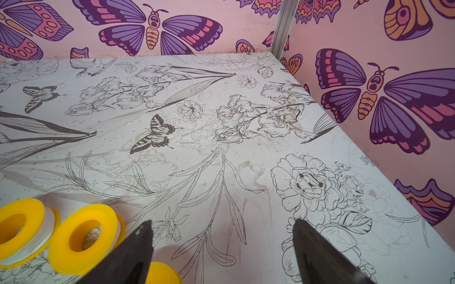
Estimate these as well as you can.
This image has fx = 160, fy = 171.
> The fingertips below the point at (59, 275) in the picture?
No.
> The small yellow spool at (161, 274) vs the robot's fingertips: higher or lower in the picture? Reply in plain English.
The small yellow spool at (161, 274) is lower in the picture.
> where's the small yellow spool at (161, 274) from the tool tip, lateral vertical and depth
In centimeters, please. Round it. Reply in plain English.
6 cm to the left, 8 cm down and 2 cm forward, gripper frame.
